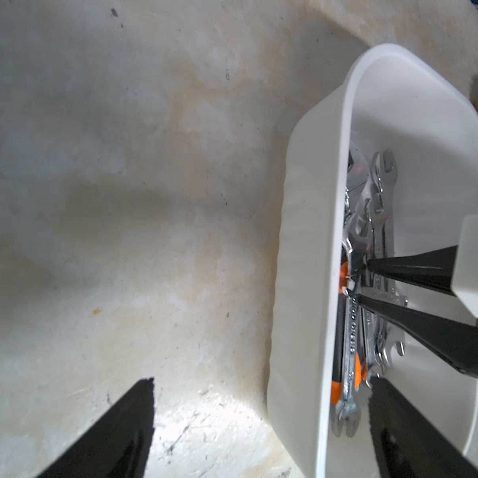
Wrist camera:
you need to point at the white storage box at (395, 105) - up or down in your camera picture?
Up
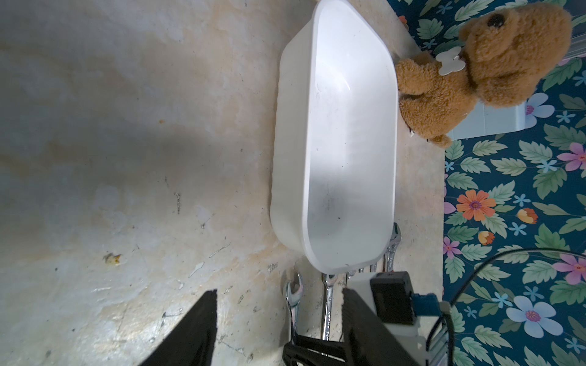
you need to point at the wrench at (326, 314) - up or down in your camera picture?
Down
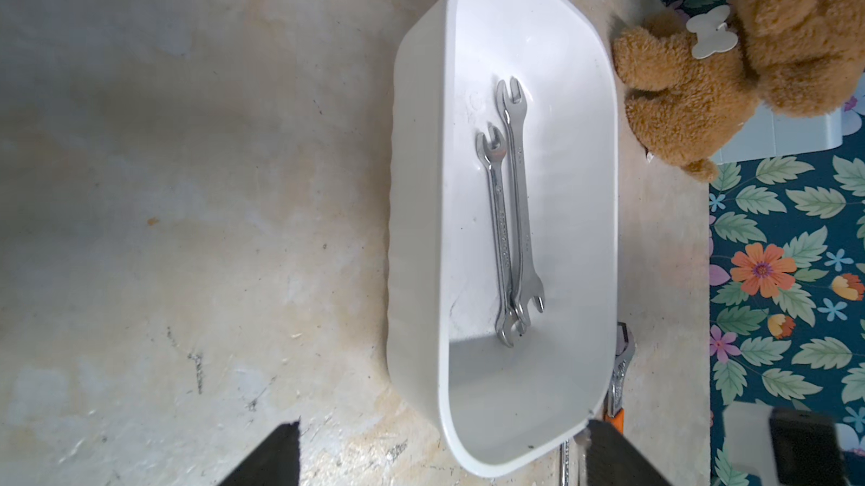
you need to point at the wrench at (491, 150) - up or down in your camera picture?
Up
